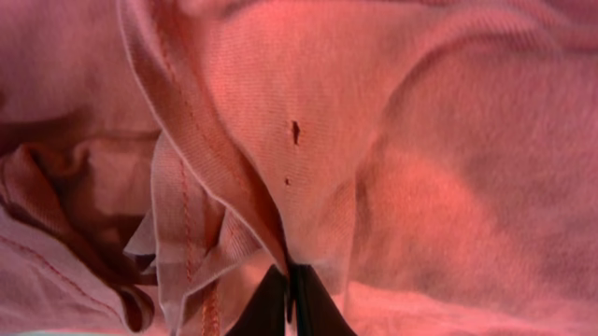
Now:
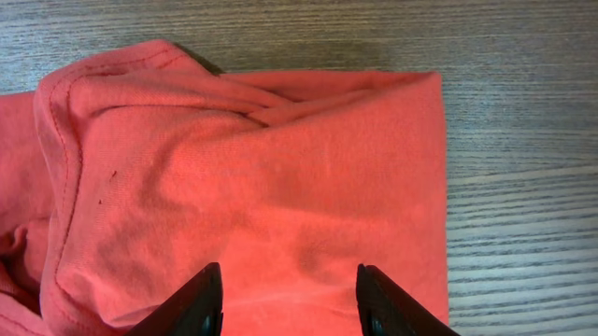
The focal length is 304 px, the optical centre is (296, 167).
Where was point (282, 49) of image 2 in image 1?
out of view
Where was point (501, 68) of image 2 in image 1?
out of view
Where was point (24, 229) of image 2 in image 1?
[86, 150]
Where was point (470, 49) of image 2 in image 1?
out of view
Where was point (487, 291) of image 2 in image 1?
out of view
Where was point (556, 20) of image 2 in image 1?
out of view
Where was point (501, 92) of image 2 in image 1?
out of view
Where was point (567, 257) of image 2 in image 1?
out of view
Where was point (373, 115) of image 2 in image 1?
out of view
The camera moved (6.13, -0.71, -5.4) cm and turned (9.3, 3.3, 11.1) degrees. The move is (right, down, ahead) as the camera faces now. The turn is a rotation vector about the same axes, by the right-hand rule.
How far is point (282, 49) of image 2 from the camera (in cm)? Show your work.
Match in image 1: out of view, so can't triangulate
Depth: about 15.8 cm
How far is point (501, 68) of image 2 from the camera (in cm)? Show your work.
Match in image 1: out of view, so can't triangulate
Depth: about 16.3 cm
